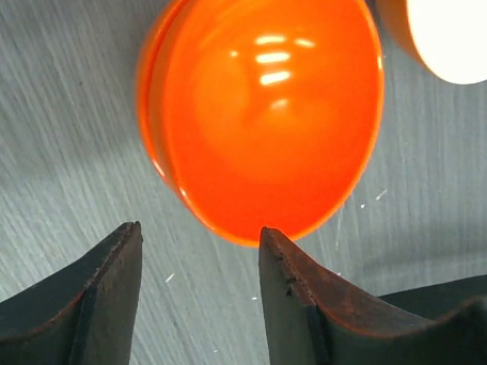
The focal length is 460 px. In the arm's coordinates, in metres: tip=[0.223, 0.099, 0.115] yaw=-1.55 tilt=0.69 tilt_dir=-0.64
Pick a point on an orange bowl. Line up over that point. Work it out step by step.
Orange bowl: at (266, 94)
Where the gripper would land: (109, 150)
Gap right in the picture ≈ 0.067 m
Gap up in the picture ≈ 0.030 m
Picture right, in the arm's axes = (cos(yaw), sin(yaw)) = (cos(-1.55), sin(-1.55)) = (0.021, -1.000)
Picture up, in the arm's axes = (-sin(yaw), cos(yaw)) = (1.000, 0.021)
Move = gap right * picture right + gap up * picture up = 0.067 * (0.021, -1.000) + 0.030 * (1.000, 0.021) = (0.031, -0.066) m
New position = tip + move = (0.223, 0.099) + (0.031, -0.066) = (0.254, 0.033) m
Length of the move = sqrt(0.031^2 + (-0.066)^2) = 0.073 m
Already lined up (within 0.02 m)? 0.073 >= 0.02, so no
